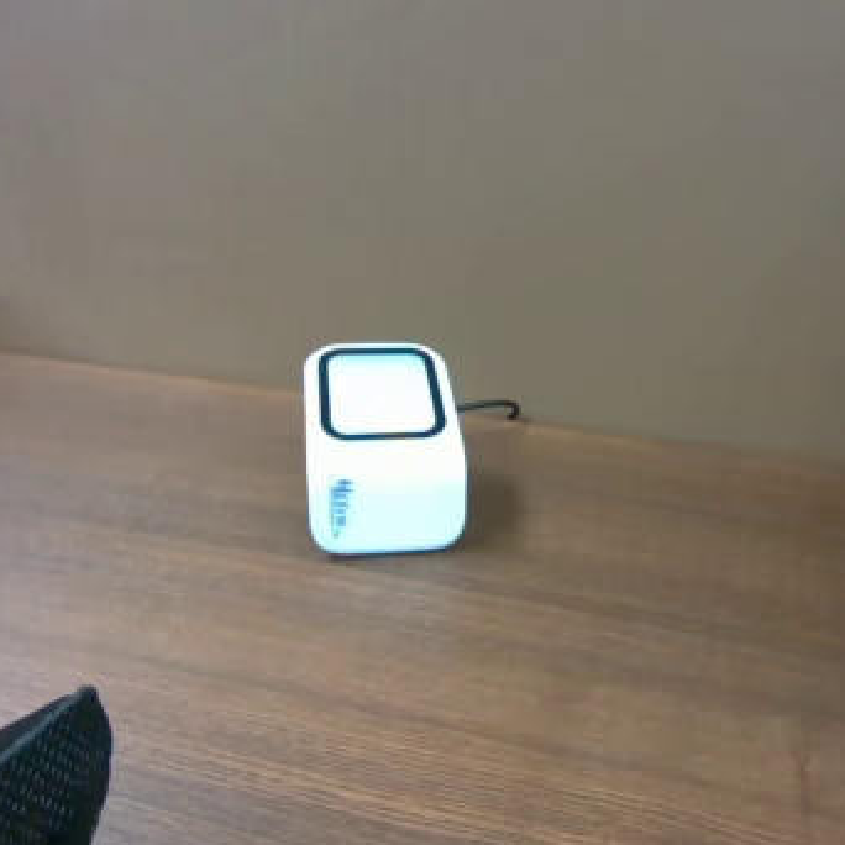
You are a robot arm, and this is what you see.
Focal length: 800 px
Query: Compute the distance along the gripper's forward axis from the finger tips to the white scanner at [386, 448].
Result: 334 millimetres
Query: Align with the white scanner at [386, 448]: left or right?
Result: left
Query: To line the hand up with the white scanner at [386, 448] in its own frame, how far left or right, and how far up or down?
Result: 64 millimetres to the left / 118 millimetres down
